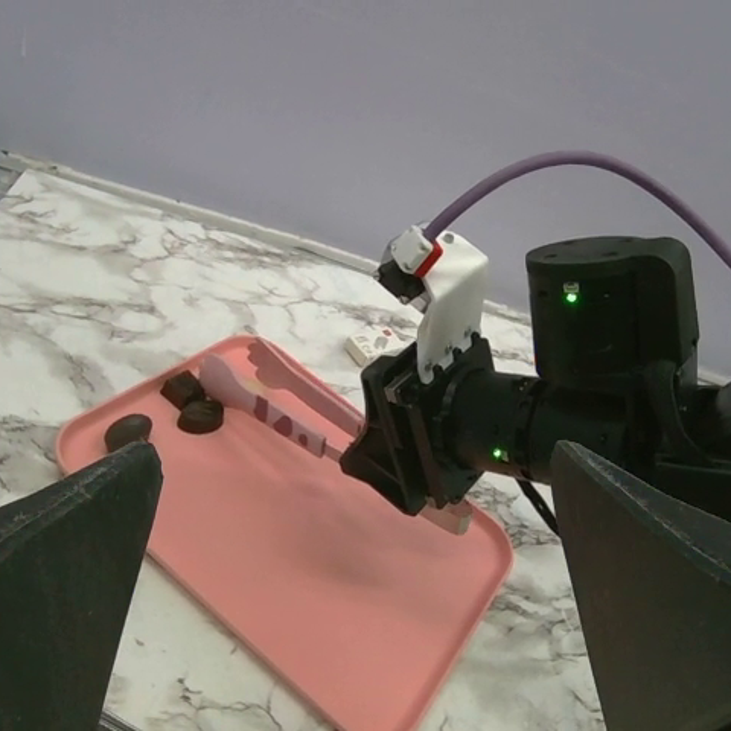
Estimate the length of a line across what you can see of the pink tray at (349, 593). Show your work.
Actual size ≈ 31.2 cm
Edge pixels: (116, 396), (458, 656)
Size in the image = √((458 − 116)² + (656 − 396)²) = 430 px
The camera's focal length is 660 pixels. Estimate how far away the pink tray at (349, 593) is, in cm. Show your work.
Depth = focal length × actual size / size in the image = 660 × 31.2 / 430 = 47.9 cm
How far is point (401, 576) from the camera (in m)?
0.484
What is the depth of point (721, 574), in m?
0.076
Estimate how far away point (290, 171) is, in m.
0.725
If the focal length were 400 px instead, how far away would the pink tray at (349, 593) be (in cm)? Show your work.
Depth = focal length × actual size / size in the image = 400 × 31.2 / 430 = 29.0 cm
